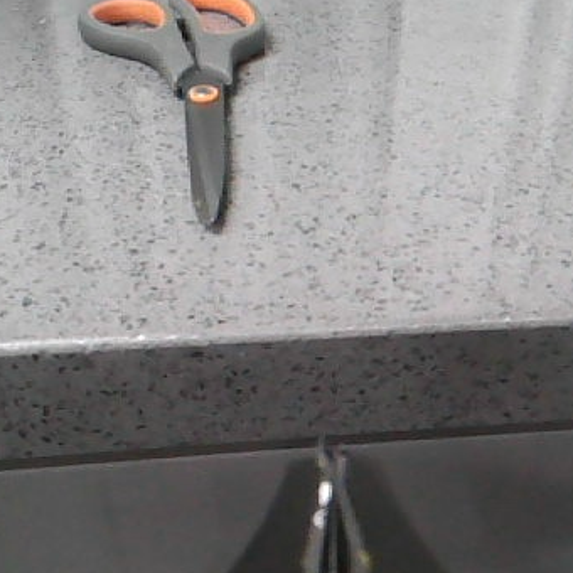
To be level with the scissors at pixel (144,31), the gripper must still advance 0.270 metres.
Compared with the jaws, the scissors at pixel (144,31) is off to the left.
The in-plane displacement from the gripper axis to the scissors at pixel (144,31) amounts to 0.077 metres to the left and 0.051 metres up.
